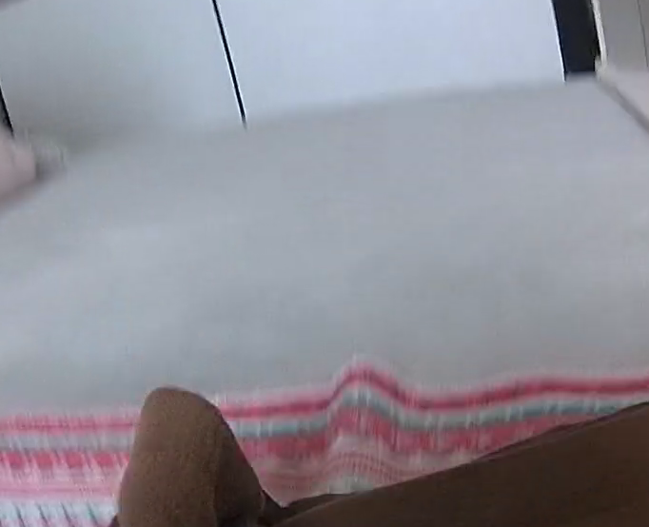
Point (296, 200) and point (52, 384): which one is nearer to the camera?
Answer:
point (52, 384)
depth of point (118, 343)
Answer:
34.5 cm
Okay, point (321, 420) versus point (87, 334): which one's closer to the camera?
Answer:
point (321, 420)
